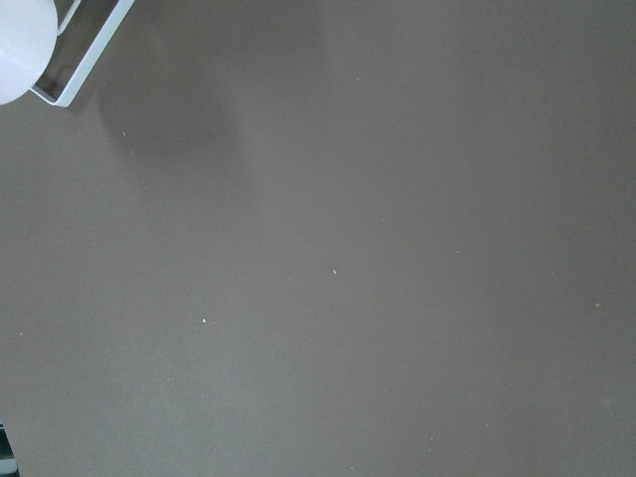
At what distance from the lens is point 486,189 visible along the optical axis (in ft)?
1.06

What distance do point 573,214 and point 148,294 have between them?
0.32 m

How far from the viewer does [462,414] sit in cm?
35.3

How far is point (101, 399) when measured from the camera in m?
0.37

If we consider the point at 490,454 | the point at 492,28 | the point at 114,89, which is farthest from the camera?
the point at 490,454

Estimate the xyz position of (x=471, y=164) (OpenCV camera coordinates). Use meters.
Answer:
(0.106, -0.053, 0.321)

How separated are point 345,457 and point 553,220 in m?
0.24

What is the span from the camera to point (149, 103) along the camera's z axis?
0.33 metres

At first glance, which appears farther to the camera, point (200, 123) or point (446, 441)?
point (446, 441)

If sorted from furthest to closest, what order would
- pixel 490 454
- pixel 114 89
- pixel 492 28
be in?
pixel 490 454
pixel 114 89
pixel 492 28

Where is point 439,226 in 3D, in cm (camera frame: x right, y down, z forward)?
(8.6, -1.1, 33.0)

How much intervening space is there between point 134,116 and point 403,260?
219 millimetres

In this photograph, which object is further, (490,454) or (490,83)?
(490,454)

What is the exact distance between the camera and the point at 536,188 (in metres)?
0.32

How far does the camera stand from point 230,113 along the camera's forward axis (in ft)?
1.07

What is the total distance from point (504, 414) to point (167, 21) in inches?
14.81

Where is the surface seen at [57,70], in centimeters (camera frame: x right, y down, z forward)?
(-18.3, -12.0, 32.2)

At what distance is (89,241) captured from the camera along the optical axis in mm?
347

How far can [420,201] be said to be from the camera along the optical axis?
1.074 ft

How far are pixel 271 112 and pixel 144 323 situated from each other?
18.7cm

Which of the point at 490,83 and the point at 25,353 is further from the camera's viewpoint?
the point at 25,353

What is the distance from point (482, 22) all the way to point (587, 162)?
4.69 inches

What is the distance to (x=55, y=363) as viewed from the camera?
14.43 inches
